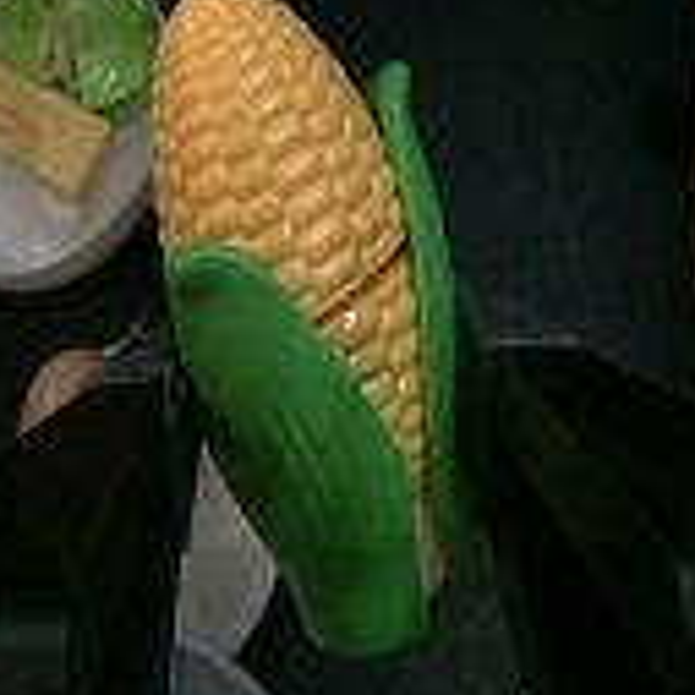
**Ranking point [336, 692] and point [134, 30] by distance from the camera, which comes out farther?**
point [134, 30]

**Tell me how far into the scene point [435, 413] sits, measured from the camera.**
12.3 centimeters

**Of the two, point [429, 396] and point [8, 325], which is closest to the camera?**
point [429, 396]

**How far from the camera would you say point [46, 238] is?**
43.1 centimeters

